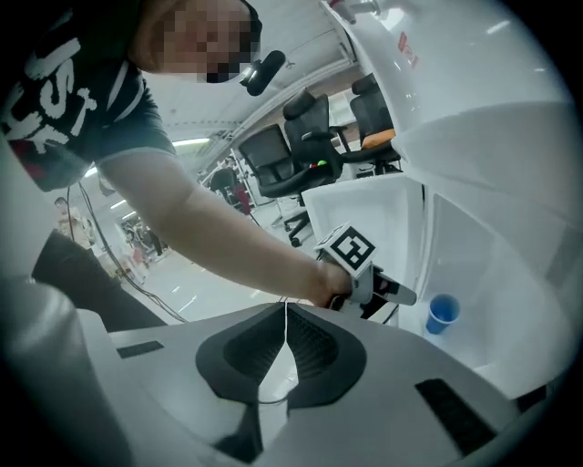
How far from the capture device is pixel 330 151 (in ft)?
2.387

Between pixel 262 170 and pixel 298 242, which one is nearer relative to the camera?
pixel 298 242

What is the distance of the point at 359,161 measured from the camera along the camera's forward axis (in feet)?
2.833

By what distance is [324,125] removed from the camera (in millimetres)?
843

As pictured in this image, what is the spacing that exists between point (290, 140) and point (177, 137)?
11.639 feet

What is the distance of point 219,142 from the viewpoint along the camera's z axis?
144.72 inches

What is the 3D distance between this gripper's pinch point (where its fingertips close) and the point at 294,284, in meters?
0.080

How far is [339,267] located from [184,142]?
4364mm

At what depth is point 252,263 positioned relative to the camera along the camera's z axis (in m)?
0.171

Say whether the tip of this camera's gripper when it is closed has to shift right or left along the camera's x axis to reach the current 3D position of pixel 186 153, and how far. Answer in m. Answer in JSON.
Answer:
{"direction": "left", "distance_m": 3.386}

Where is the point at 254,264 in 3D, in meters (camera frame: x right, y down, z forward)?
(-0.048, 0.039, 0.172)

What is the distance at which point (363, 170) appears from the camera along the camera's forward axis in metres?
2.746

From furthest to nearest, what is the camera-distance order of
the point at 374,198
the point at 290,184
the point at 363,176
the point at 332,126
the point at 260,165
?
1. the point at 363,176
2. the point at 260,165
3. the point at 332,126
4. the point at 290,184
5. the point at 374,198

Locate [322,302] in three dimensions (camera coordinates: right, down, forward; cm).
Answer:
(4.6, 10.1, 19.2)

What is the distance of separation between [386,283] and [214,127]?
4.608m

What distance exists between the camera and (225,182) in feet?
4.183

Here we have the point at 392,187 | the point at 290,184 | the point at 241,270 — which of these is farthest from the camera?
the point at 290,184

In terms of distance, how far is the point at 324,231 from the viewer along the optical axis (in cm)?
43.4

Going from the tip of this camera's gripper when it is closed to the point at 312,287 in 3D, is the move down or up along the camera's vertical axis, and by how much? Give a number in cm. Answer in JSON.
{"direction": "down", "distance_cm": 2.4}

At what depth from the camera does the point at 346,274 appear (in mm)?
183

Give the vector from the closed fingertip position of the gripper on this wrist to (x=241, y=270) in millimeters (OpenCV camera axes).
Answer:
(-59, -7, 64)

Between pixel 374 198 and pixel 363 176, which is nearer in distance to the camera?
pixel 374 198

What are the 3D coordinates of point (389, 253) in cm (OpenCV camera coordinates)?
(24.5, 4.6, 30.5)

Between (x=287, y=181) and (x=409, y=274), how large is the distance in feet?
2.354

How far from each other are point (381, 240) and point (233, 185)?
1.515 metres

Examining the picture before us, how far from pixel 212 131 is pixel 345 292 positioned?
4860 mm

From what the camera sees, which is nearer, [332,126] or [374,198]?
[374,198]
